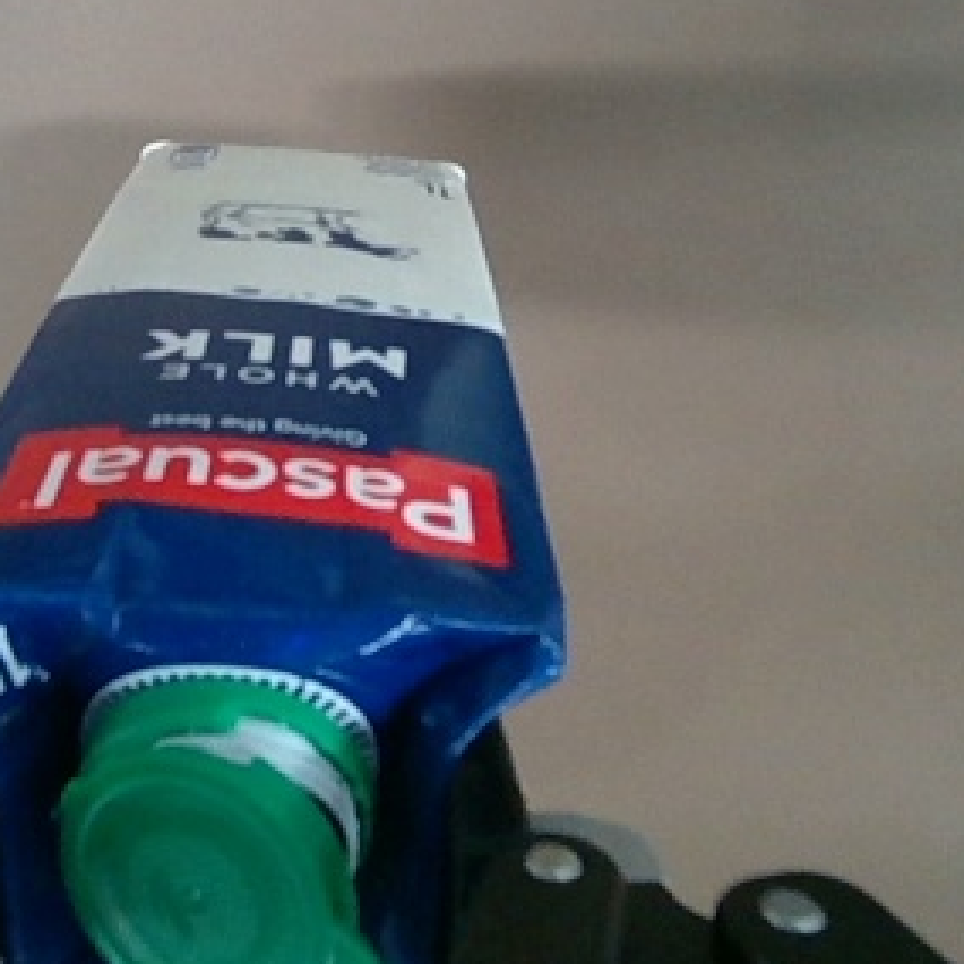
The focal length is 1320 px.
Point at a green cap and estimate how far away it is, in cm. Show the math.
Pixel: (218, 806)
Edge pixels: (70, 883), (355, 866)
Span in the image = sqrt((355 - 70)**2 + (883 - 866)**2) = 286 px
Physical span ~ 2.7 cm
Distance = focal length * physical span / span in the image = 1320 * 2.7 / 286 = 12.5 cm
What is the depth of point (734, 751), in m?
0.51
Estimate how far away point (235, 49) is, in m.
0.40
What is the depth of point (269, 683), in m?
0.12
